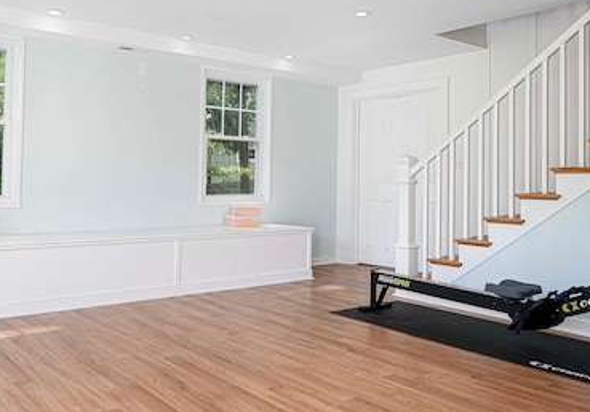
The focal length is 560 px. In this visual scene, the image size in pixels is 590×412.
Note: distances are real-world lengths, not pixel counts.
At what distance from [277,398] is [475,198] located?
160 inches

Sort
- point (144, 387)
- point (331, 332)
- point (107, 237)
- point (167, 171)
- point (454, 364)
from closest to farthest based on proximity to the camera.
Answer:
point (144, 387)
point (454, 364)
point (331, 332)
point (107, 237)
point (167, 171)

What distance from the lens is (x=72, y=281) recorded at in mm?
4873

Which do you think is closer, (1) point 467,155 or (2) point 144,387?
(2) point 144,387

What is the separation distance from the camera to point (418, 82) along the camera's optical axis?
688 cm

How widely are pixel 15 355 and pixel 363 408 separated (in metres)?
2.28

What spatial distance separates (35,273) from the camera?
468 centimetres

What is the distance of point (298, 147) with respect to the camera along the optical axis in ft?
24.2

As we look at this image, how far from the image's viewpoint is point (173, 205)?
6.18 m

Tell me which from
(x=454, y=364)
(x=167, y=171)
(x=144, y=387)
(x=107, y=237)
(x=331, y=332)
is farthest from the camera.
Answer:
(x=167, y=171)

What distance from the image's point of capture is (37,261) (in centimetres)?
468

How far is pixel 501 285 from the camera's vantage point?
4.32 m

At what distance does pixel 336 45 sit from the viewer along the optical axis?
6052 millimetres

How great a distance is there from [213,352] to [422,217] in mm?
2615

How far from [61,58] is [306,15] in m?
2.43

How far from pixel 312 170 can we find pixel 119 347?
427cm

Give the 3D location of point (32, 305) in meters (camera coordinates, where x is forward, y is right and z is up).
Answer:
(4.67, -2.25, -0.85)

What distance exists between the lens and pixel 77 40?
5.19 m

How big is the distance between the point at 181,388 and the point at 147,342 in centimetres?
96

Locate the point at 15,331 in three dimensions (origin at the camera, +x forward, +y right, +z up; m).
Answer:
(4.14, -2.13, -0.95)

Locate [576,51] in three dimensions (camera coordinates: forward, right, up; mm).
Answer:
(5333, 2641, 1459)

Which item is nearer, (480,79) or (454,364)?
(454,364)

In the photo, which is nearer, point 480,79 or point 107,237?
point 107,237
